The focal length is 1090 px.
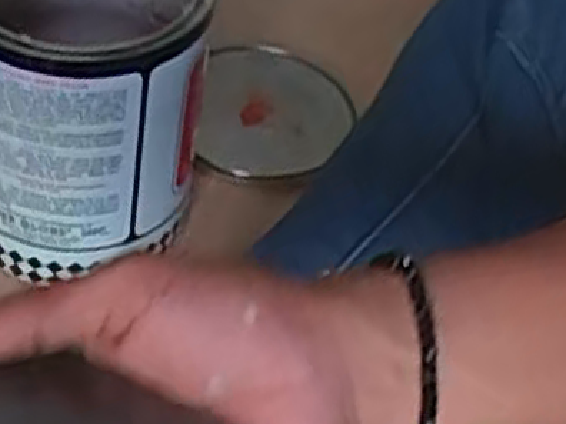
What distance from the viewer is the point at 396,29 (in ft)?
3.790

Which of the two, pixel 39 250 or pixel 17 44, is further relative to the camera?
pixel 39 250

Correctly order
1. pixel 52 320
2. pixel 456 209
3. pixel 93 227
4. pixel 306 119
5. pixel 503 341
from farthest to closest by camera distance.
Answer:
pixel 306 119 > pixel 93 227 > pixel 456 209 > pixel 503 341 > pixel 52 320

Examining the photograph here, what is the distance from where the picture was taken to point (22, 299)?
0.325m

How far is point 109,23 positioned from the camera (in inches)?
29.15

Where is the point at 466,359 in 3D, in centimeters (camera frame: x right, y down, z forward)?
(6.1, 5.0, 38.3)

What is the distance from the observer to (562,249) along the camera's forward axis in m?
0.404

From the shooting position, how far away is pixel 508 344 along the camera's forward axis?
38.8 cm

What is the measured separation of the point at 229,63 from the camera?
864 millimetres

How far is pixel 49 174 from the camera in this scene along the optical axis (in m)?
0.634

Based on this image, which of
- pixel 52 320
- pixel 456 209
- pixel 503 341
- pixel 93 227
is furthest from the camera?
pixel 93 227

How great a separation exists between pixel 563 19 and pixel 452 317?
24.9cm

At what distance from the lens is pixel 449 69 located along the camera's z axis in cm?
59.2

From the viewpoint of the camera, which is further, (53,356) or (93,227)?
(93,227)

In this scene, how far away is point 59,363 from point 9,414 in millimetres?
30

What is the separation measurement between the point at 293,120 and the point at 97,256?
0.222 meters

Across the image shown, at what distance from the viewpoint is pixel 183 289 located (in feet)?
1.077

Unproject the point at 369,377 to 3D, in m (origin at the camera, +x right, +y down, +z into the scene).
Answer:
(0.028, 0.054, 0.363)

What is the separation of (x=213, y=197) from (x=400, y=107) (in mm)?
240

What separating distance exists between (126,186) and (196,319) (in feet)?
1.121

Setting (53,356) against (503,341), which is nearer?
(53,356)

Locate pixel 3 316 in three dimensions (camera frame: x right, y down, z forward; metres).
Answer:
(-0.084, 0.031, 0.320)

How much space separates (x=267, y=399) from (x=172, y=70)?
1.015 ft
